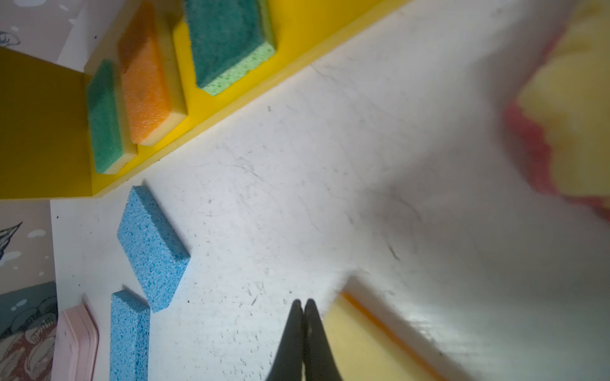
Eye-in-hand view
If the orange-backed sponge near (x=149, y=68) were knocked straight sideways toward the closer of the photo's left and right edges, which edge would it head for, right or left?
Answer: left
In which direction, left or right, would the orange-backed sponge near (x=149, y=68) travel across the frame if it were brought toward the middle?
Answer: right
Camera's-eye view: which sideways move, right or left, would risk hitting the green sponge near (x=229, y=25)?
Answer: left
